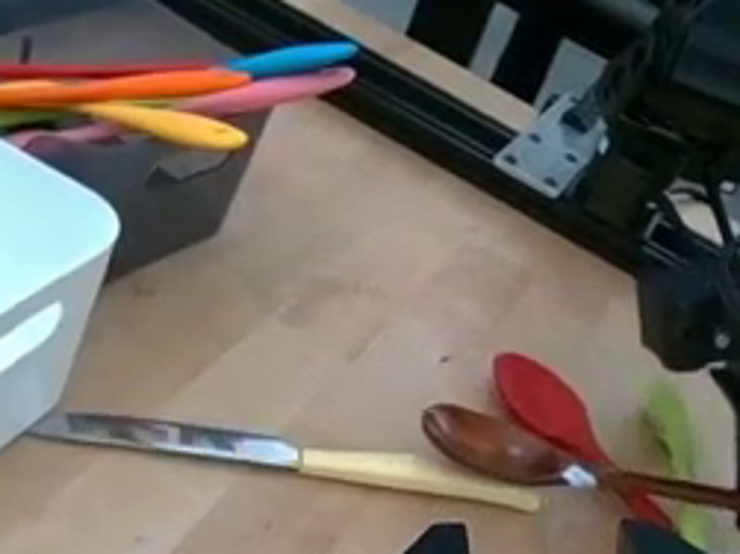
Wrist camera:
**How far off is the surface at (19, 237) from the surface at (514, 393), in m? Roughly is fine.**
Around 0.23 metres.

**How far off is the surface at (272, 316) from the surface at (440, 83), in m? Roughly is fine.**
Around 0.37 metres.

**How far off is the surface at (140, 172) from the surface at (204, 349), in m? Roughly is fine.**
Around 0.08 metres.

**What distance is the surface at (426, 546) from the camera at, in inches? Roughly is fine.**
Around 4 inches.

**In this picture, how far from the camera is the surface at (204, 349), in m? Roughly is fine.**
Around 0.43 metres.

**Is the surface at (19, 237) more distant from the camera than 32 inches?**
Nope.

